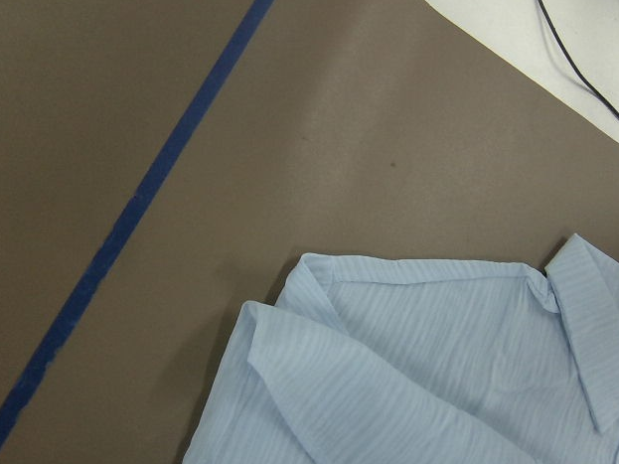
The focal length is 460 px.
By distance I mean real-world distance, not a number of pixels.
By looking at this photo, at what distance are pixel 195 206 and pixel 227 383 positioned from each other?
0.098m

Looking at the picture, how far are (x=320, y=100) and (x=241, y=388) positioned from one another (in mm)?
177

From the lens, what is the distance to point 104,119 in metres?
0.250

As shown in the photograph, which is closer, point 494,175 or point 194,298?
point 194,298

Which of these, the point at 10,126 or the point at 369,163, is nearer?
the point at 10,126

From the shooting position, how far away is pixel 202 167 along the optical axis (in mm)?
263

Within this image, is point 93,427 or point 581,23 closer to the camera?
point 93,427

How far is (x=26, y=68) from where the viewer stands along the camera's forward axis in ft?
0.794

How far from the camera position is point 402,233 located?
293 millimetres

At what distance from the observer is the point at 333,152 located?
28.7 centimetres

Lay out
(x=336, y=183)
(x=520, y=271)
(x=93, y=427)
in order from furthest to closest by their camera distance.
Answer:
(x=520, y=271) > (x=336, y=183) > (x=93, y=427)

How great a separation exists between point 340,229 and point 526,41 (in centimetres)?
34.5

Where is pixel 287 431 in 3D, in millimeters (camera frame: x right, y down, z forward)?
(-12, 112, 258)

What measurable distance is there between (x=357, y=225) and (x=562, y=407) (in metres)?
0.190

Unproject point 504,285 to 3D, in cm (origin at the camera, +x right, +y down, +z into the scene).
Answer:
(13.0, 3.6, 30.8)

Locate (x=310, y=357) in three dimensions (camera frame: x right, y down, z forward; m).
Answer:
(0.001, 0.068, 0.251)

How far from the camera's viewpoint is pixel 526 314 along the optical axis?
31.0 cm

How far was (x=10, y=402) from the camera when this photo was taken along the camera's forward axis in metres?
0.221

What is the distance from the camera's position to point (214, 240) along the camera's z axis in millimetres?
259

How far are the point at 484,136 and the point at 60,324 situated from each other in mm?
285

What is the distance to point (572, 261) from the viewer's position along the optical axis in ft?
1.053

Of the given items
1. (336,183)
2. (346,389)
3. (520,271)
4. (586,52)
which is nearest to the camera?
(346,389)

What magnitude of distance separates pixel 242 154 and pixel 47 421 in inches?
6.72
